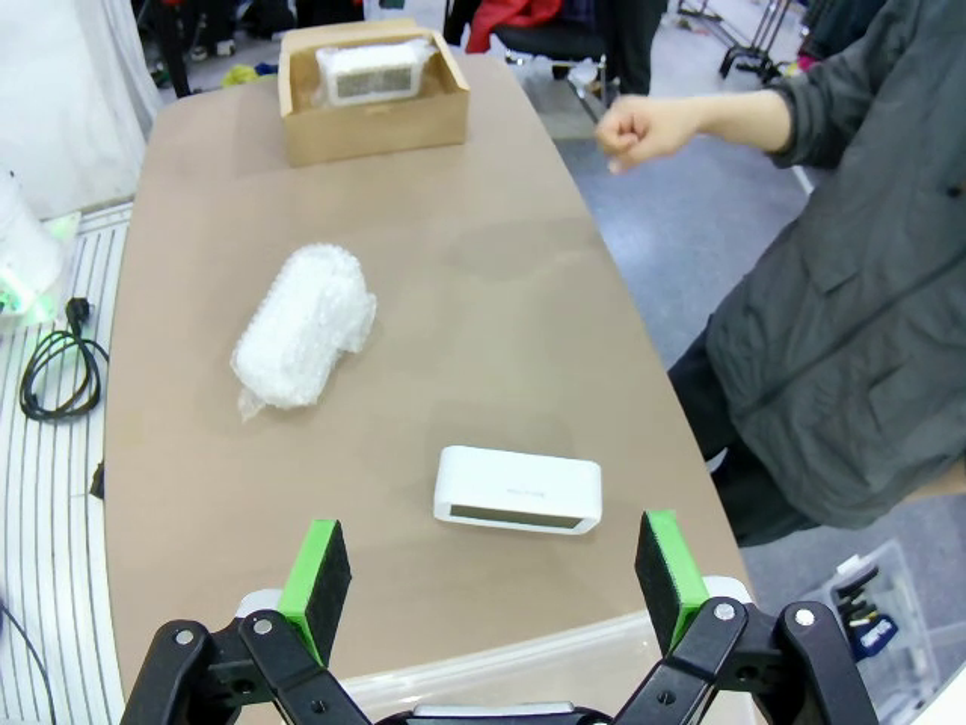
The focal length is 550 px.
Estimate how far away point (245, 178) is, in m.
0.66
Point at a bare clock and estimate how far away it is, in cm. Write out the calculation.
Location: (516, 490)
Opposite edges: (437, 482), (602, 500)
Size in pixels = sqrt((602 - 437)**2 + (500 - 482)**2) = 166 px
Physical size ~ 13.3 cm
Depth = focal length * physical size / size in pixels = 550 * 13.3 / 166 = 44.1 cm
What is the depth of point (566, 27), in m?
1.89
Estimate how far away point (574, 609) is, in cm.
44.8
